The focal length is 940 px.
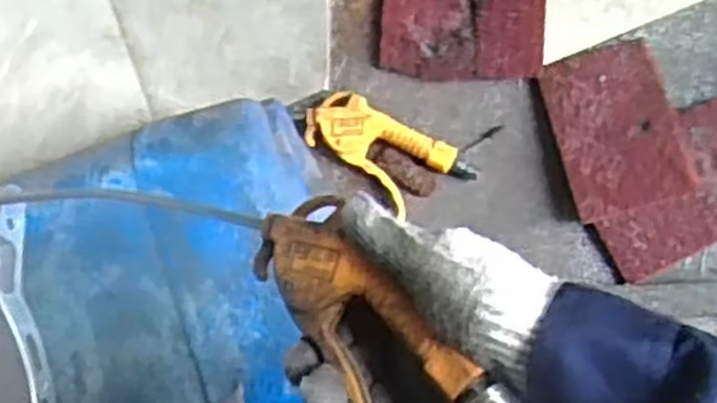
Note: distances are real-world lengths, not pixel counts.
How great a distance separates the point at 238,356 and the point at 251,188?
11.5 cm

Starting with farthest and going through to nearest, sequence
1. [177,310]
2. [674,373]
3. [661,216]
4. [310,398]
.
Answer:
[661,216] > [177,310] > [310,398] > [674,373]

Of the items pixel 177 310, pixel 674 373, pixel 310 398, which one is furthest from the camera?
pixel 177 310

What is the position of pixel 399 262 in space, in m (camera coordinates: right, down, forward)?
(0.017, 0.026, 0.402)

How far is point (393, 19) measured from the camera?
0.892m

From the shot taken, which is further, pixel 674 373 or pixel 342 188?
pixel 342 188

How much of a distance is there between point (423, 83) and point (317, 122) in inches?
4.19

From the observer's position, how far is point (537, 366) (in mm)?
368

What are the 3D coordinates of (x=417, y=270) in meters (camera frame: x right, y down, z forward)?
(0.025, 0.029, 0.393)

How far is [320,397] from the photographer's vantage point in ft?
1.347

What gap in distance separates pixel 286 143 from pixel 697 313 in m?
0.387

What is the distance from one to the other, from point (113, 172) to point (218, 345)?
14.8 centimetres

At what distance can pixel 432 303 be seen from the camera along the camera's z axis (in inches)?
15.22

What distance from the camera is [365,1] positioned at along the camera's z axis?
904 millimetres

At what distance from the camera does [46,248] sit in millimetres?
667

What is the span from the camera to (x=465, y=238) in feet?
1.309

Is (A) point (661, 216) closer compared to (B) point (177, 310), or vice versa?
(B) point (177, 310)

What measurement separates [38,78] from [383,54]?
0.339 m

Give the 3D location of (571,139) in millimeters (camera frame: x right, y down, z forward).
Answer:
(191, -56, 852)

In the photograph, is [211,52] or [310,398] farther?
[211,52]

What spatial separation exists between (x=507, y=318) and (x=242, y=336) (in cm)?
30.8

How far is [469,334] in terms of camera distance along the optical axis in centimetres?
37.7

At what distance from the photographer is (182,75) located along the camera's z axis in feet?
2.979
